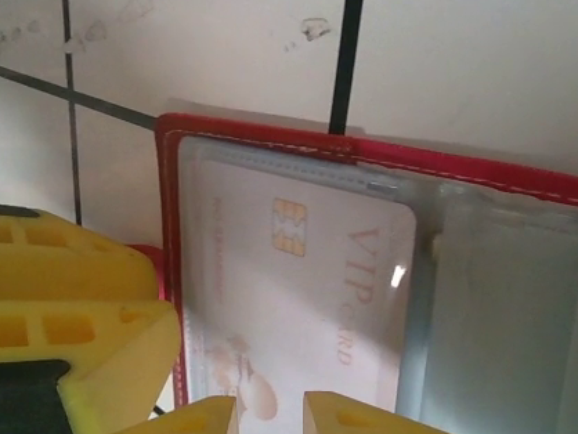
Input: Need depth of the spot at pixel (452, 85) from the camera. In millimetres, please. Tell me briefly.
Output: Roughly 93 mm from the viewpoint.
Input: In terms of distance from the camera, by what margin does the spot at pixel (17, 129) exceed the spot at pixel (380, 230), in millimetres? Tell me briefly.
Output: Around 96 mm, I think.
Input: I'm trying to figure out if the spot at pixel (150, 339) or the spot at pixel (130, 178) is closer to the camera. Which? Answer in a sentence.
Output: I'd say the spot at pixel (150, 339).
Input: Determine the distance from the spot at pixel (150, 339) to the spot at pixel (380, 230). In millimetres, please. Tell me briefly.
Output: ~56 mm
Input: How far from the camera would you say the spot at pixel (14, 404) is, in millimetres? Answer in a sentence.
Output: I'd say 91 mm.
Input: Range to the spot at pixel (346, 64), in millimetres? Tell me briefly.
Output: 105 mm or so.
